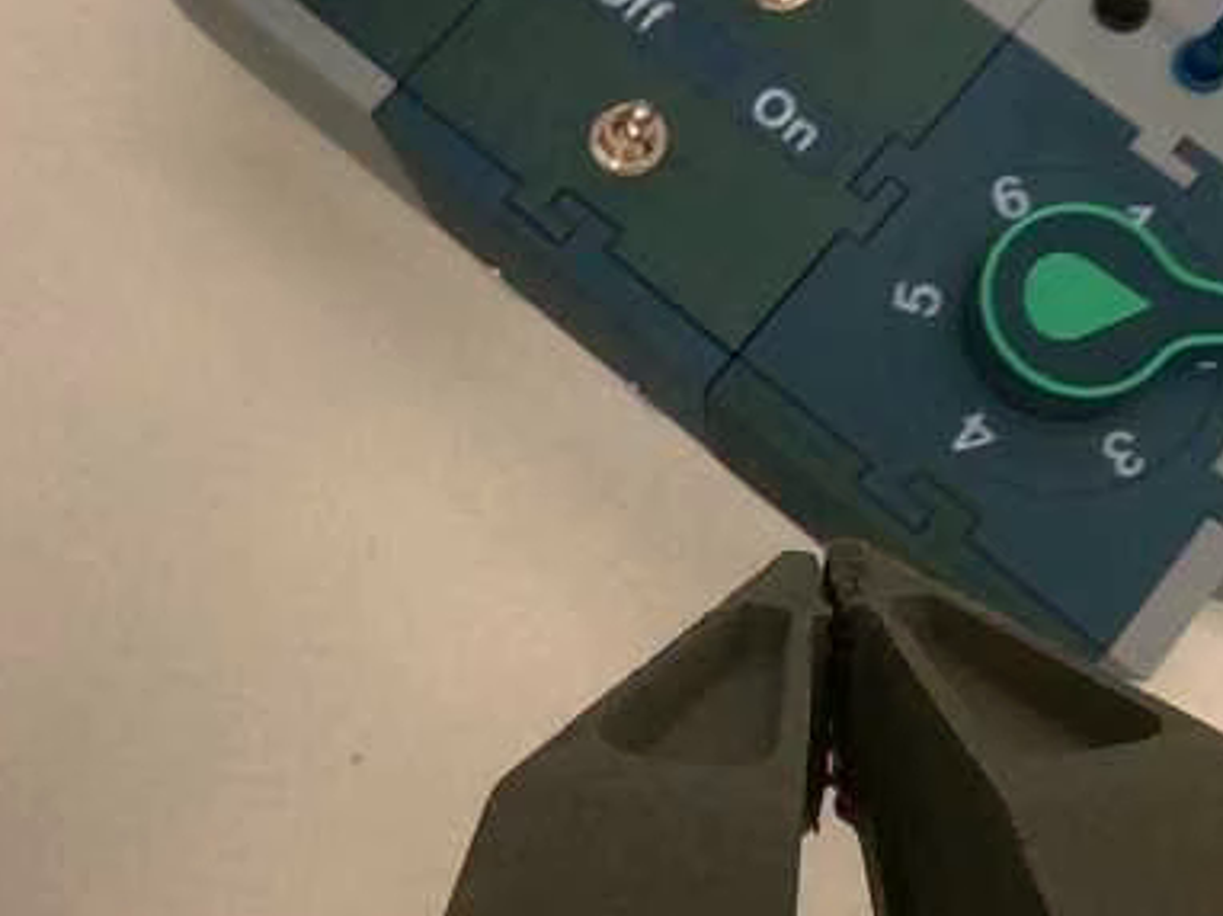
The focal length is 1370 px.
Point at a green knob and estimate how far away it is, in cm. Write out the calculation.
Pixel: (1090, 305)
Edge pixels: (1089, 202), (1152, 380)
Size in pixels = sqrt((1152 - 1089)**2 + (380 - 202)**2) = 189 px
Actual size ~ 3.9 cm
Depth = focal length * actual size / size in pixels = 1370 * 3.9 / 189 = 28.3 cm
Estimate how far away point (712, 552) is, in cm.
37.3
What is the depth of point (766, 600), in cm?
11.8
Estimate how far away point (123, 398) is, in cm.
38.2
